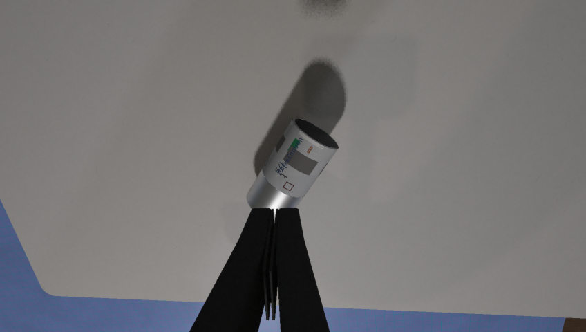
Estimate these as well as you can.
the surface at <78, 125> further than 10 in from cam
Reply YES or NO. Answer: NO
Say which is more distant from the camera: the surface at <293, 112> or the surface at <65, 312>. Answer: the surface at <65, 312>
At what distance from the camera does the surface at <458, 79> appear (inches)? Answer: approximately 6.9 in
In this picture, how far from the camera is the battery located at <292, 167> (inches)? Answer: approximately 6.7 in
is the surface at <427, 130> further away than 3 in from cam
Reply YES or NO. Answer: YES
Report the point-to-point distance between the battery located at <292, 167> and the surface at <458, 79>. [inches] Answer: approximately 4.4 in
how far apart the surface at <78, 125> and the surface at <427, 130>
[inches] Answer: approximately 9.3 in
